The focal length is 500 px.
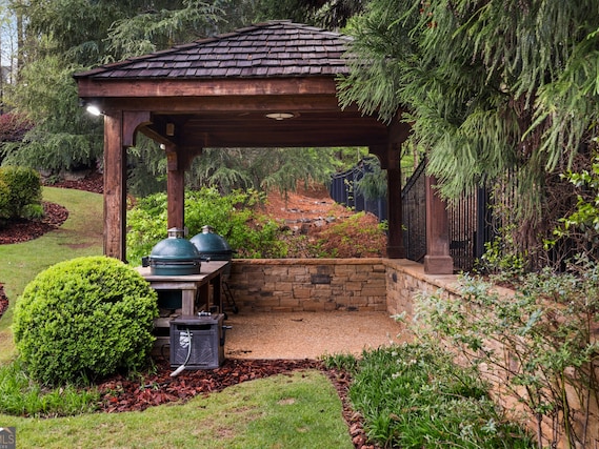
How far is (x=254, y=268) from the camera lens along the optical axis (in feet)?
23.9

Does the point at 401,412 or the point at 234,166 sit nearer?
the point at 401,412

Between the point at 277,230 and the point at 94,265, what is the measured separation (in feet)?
15.8

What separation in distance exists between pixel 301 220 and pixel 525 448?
11.1 meters

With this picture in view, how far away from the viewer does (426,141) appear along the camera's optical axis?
3117 mm

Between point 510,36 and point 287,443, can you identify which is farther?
point 287,443

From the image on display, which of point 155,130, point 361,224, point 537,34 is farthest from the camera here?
point 361,224

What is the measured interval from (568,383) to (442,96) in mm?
1638

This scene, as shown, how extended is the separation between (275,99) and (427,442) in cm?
346

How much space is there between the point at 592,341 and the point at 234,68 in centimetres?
382

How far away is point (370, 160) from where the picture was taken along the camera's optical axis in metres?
10.9

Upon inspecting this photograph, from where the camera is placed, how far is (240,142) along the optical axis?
7747 mm

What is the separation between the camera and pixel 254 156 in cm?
1116

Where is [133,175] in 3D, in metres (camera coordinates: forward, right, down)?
(11.06, -3.69, -1.10)

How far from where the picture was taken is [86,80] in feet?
15.5

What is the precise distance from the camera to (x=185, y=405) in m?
3.48

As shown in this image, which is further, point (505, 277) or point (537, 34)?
point (505, 277)

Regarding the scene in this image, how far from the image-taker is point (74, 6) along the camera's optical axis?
33.9 feet

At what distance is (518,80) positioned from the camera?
226 centimetres

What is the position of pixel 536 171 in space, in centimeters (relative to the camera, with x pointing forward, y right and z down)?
(271, 126, -28)

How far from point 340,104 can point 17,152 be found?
802 cm

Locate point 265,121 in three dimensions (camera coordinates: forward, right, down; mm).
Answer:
(6872, -463, -1412)

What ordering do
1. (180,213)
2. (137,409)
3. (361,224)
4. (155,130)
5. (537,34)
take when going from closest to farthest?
(537,34) → (137,409) → (155,130) → (180,213) → (361,224)
